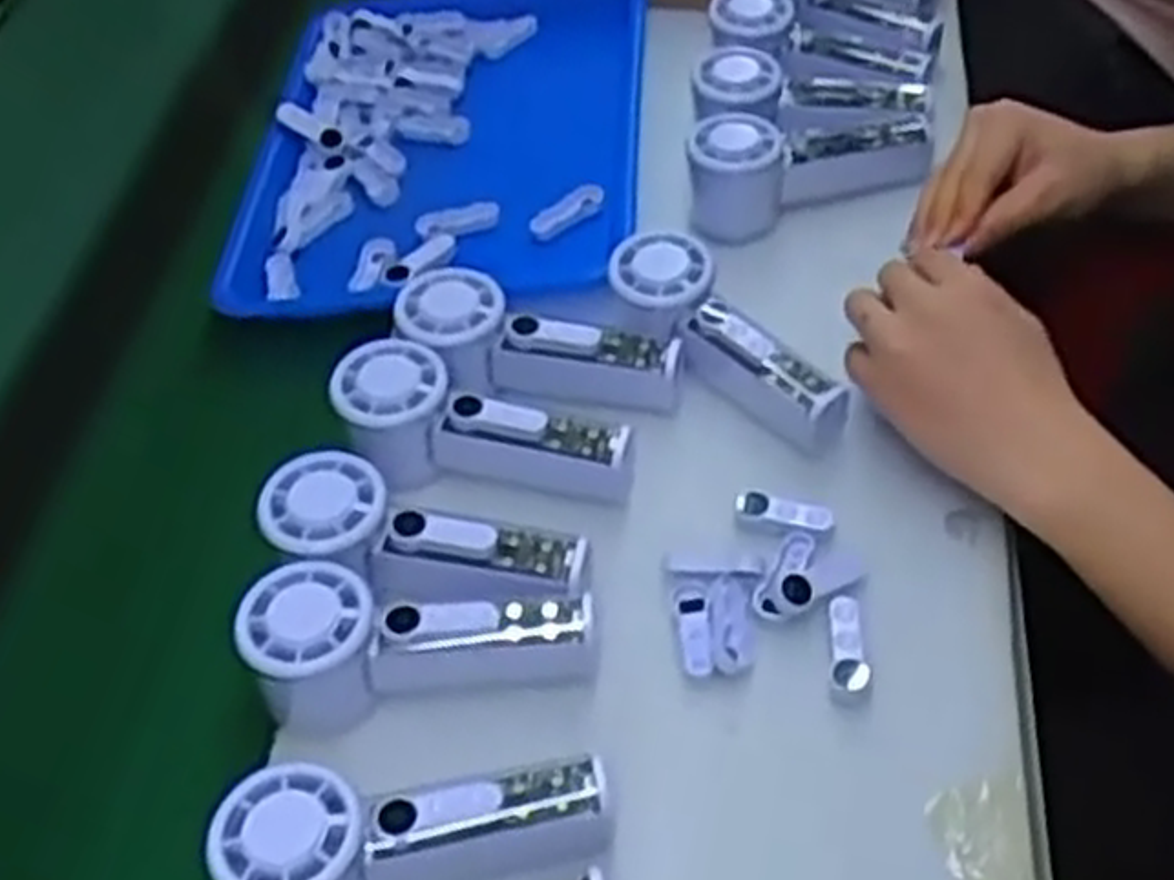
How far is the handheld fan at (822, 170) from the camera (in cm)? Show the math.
Edge pixels: (686, 160), (930, 160)
Real span ≈ 15.1 cm
Span in the image = 930 − 686 = 244 px
Focal length ≈ 1380 px
Distance from the camera = focal length × real span ÷ span in the image = 1380 × 15.1 ÷ 244 = 85.4 cm
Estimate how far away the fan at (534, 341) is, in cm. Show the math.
Edge pixels: (393, 318), (679, 359)
Real span ≈ 15.6 cm
Span in the image = √((679 − 393)² + (359 − 318)²) = 289 px
Distance from the camera = focal length × real span ÷ span in the image = 1380 × 15.6 ÷ 289 = 74.5 cm
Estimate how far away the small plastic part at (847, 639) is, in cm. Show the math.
Edge pixels: (847, 593), (851, 699)
Real span ≈ 4.8 cm
Span in the image = √((851 − 847)² + (699 − 593)²) = 106 px
Distance from the camera = focal length × real span ÷ span in the image = 1380 × 4.8 ÷ 106 = 62.5 cm
